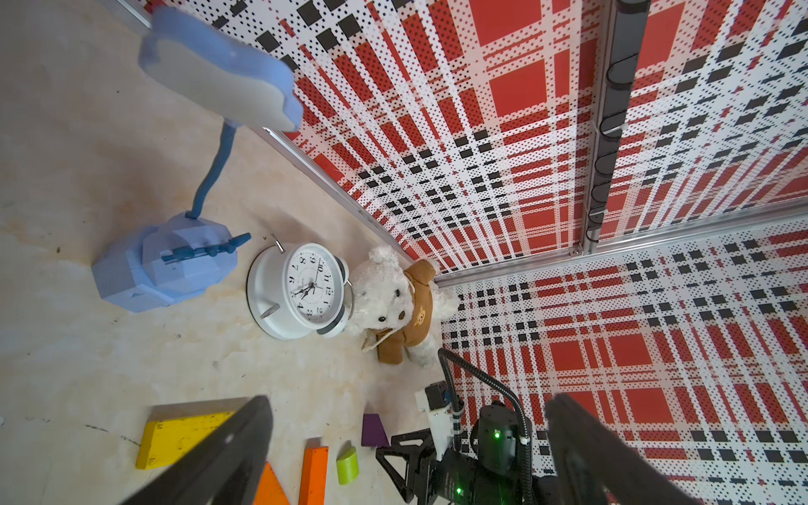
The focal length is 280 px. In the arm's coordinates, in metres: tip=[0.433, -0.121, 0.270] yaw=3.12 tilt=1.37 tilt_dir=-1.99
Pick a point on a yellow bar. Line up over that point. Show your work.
Yellow bar: at (175, 441)
Where the gripper would land: (68, 448)
Offset right in the picture ≈ 0.057 m
Offset up in the picture ≈ 0.008 m
Picture right, in the arm's axes = (cos(yaw), sin(yaw)) = (cos(3.12), sin(3.12)) = (-1.000, 0.022)
Picture up, in the arm's axes = (-sin(yaw), cos(yaw)) = (-0.022, -1.000)
Move = offset right · picture right + offset up · picture up = 0.057 · (-1.000, 0.022) + 0.008 · (-0.022, -1.000) = (-0.057, -0.007) m
Target = tip + move = (0.433, -0.121) + (-0.057, -0.007) = (0.376, -0.128) m
Length of the move = √((-0.057)² + (-0.007)²) = 0.057 m
Lined up before the move (within 0.02 m)? 0.057 ≥ 0.02, so no
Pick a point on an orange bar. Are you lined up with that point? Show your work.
Orange bar: at (314, 474)
Where the gripper would land: (68, 448)
Offset right in the picture ≈ 0.227 m
Offset up in the picture ≈ -0.009 m
Picture right, in the arm's axes = (cos(yaw), sin(yaw)) = (cos(3.12), sin(3.12)) = (-1.000, 0.022)
Picture up, in the arm's axes = (-sin(yaw), cos(yaw)) = (-0.022, -1.000)
Move = offset right · picture right + offset up · picture up = 0.227 · (-1.000, 0.022) + (-0.009) · (-0.022, -1.000) = (-0.227, 0.014) m
Target = tip + move = (0.433, -0.121) + (-0.227, 0.014) = (0.206, -0.107) m
Length of the move = √((-0.227)² + 0.014²) = 0.227 m
Lined up (within 0.02 m)? 0.227 ≥ 0.02, so no
